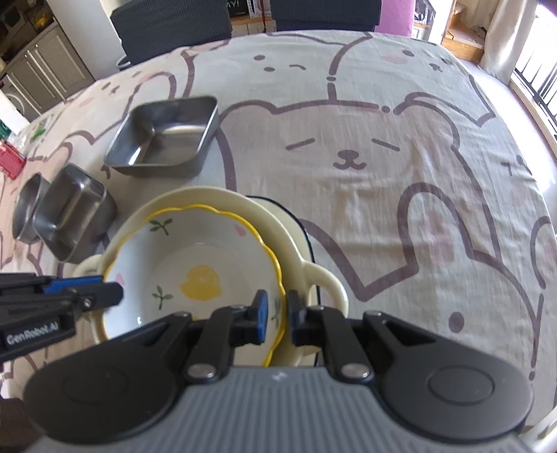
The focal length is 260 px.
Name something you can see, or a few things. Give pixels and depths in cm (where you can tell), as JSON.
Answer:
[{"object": "bear-print tablecloth", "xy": [383, 156], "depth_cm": 27.0}, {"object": "round steel bowl", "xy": [27, 206]}, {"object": "cream two-handled dish", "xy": [222, 198], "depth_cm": 17.8}, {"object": "large steel rectangular tray", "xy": [163, 136], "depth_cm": 31.3}, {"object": "smaller steel square tray", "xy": [76, 208], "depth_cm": 28.9}]

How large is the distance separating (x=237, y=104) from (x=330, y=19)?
71.5 cm

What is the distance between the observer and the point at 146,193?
0.28m

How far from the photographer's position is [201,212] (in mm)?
177

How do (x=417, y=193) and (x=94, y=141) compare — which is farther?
(x=94, y=141)

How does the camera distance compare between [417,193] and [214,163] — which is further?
[214,163]

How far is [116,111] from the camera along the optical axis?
1.170 ft

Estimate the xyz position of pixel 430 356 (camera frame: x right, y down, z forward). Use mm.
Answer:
(41, 32, 55)

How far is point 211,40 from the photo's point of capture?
69.0 cm

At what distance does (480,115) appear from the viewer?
286 millimetres

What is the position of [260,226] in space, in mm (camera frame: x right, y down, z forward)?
(-12, -6, 170)

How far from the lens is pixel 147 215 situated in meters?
0.18

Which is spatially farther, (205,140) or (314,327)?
(205,140)

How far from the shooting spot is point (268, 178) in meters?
0.27

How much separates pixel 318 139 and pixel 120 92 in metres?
0.40

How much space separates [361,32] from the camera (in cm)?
37.7

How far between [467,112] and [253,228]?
38.1 centimetres

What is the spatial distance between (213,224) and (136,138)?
0.23 meters
